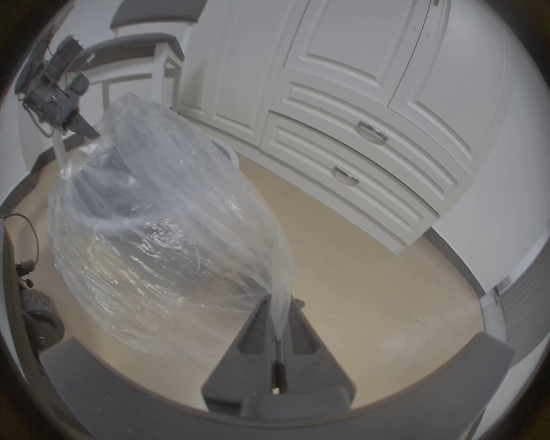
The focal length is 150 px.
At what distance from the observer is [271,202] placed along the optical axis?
1.769ft

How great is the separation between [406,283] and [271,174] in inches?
30.50

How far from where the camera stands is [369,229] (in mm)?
577

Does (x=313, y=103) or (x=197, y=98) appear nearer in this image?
(x=313, y=103)

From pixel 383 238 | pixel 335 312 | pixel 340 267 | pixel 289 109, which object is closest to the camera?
pixel 335 312

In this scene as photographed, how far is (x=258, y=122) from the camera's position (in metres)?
0.592

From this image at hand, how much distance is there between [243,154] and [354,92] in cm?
58.0

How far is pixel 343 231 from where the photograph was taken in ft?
1.836

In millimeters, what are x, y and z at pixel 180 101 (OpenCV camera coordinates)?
(-663, -829, 748)

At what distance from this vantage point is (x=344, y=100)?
0.381m

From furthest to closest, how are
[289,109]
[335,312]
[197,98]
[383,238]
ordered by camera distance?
[197,98]
[383,238]
[289,109]
[335,312]

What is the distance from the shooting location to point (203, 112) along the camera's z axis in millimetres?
708

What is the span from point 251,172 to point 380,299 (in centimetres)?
70.0

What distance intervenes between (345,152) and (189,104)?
3.219 ft

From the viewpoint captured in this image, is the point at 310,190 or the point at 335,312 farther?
the point at 310,190

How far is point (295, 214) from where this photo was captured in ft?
1.768

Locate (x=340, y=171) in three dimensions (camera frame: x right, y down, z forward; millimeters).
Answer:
(249, -185, 522)

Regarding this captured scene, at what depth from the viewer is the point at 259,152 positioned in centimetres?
68.5

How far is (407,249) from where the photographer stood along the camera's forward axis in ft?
2.065

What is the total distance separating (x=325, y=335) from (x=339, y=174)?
20.65 inches

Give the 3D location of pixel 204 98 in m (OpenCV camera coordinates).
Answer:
(-0.404, -0.697, 0.651)

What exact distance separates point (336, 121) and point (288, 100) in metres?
0.202

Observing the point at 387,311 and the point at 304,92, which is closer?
the point at 387,311
